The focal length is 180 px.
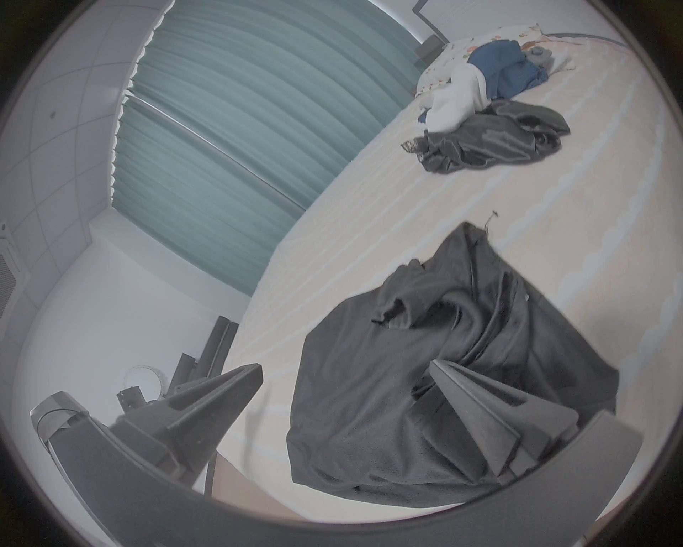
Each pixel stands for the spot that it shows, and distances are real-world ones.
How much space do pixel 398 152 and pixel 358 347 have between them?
0.561 m

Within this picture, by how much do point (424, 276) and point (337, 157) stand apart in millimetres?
1531

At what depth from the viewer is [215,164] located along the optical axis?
4.348 ft

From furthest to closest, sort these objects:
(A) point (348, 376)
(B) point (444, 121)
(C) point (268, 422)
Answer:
(C) point (268, 422), (B) point (444, 121), (A) point (348, 376)

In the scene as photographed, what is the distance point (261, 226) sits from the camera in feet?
5.899

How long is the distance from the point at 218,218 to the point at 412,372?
2165 mm

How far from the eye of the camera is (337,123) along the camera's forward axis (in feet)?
3.862

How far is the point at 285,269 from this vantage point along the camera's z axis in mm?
812

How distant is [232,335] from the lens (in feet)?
6.893

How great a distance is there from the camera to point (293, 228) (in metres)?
1.372

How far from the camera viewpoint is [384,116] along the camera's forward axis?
1135 millimetres

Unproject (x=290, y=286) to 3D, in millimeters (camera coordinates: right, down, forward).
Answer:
(-166, 41, 591)

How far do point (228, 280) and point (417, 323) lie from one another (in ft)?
8.841

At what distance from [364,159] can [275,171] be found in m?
0.975

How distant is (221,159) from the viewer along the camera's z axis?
4.272ft

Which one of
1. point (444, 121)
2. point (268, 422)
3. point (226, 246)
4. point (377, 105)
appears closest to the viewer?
point (444, 121)

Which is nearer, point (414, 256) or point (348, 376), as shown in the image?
point (348, 376)

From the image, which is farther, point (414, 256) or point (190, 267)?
point (190, 267)

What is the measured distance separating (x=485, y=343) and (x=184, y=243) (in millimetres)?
2758

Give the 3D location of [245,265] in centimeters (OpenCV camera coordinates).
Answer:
(-118.6, -11.1, 213.7)

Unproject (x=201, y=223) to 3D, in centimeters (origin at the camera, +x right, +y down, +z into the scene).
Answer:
(-155.8, -56.0, 171.8)

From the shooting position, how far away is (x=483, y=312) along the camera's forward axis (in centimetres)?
11.7

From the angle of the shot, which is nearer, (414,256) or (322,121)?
(414,256)
